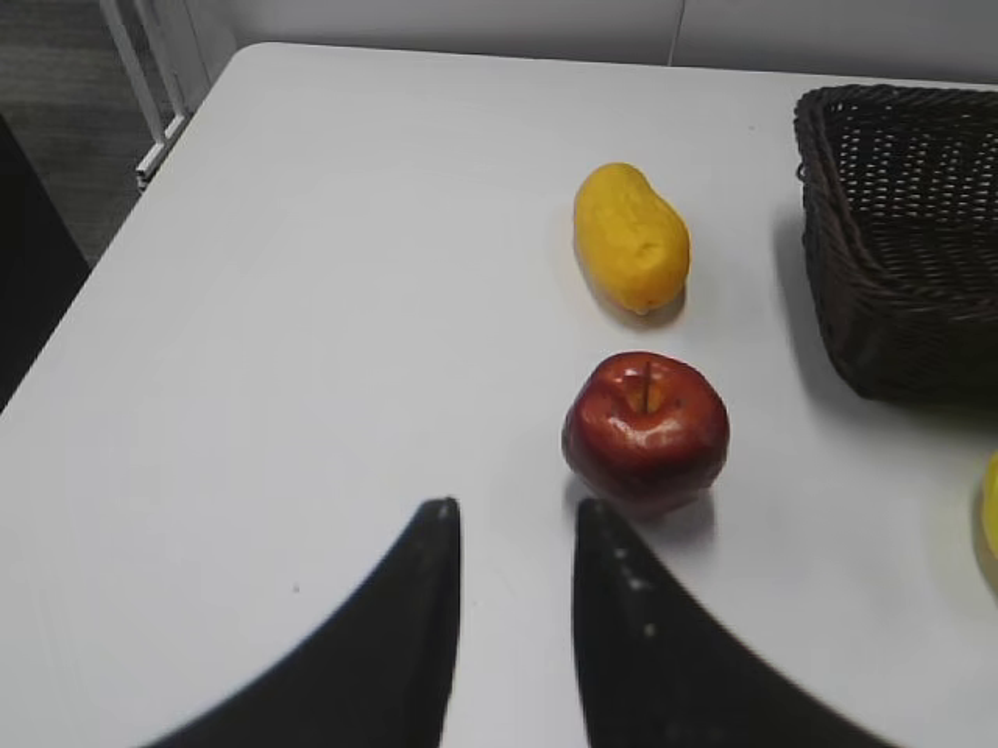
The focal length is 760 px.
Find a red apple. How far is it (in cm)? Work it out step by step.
Location: (646, 432)
Edge pixels: (582, 389), (715, 477)
Apparent span = sqrt((715 - 582)^2 + (477 - 389)^2) = 159 px
True span ≈ 6.7 cm
Depth = focal length * true span / apparent span = 760 * 6.7 / 159 = 32.0 cm
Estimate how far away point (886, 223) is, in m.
0.491
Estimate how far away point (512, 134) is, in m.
0.563
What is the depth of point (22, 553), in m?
0.355
